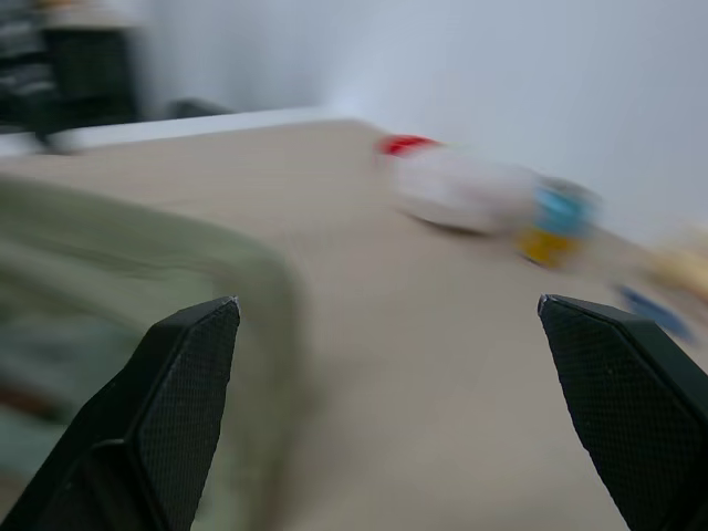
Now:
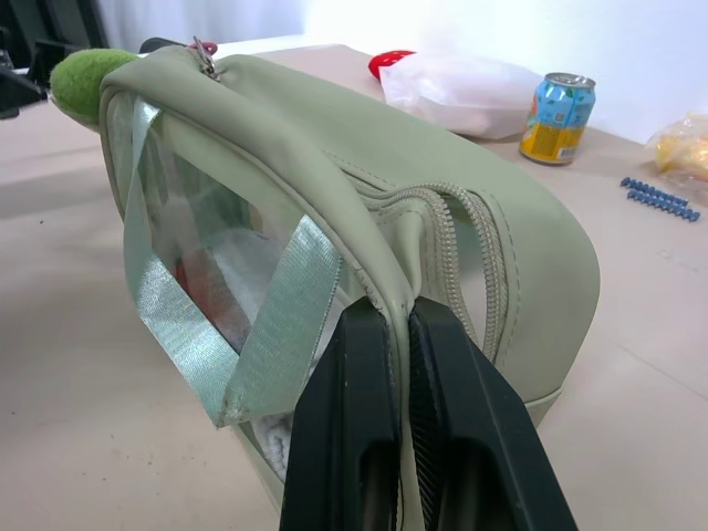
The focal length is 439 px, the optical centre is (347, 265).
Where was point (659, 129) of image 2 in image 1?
[656, 237]
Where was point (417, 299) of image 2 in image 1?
out of view
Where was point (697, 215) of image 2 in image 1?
[691, 333]
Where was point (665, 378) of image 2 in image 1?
out of view
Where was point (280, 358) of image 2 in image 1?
out of view
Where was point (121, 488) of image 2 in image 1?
out of view
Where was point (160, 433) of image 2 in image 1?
out of view
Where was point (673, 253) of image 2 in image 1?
hidden
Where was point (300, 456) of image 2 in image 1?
on the gripper
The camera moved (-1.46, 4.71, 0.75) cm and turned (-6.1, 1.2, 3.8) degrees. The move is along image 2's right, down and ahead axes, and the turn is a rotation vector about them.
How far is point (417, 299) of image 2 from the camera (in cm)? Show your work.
Same point in image 1: out of view, so can't triangulate
Depth by eye ≈ 9.1 cm
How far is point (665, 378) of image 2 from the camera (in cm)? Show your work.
Same point in image 1: out of view, so can't triangulate
Depth by eye ≈ 26.0 cm
